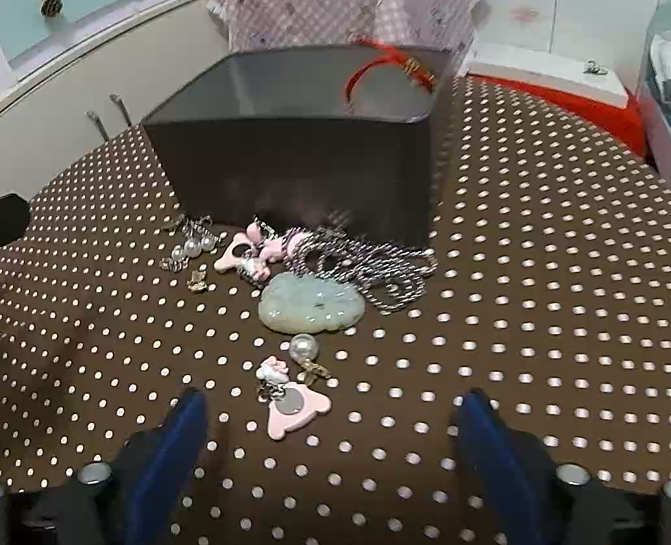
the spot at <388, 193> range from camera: 163 millimeters
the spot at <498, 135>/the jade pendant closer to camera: The jade pendant
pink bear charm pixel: <298, 412>
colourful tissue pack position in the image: Not in the image
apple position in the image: Not visible
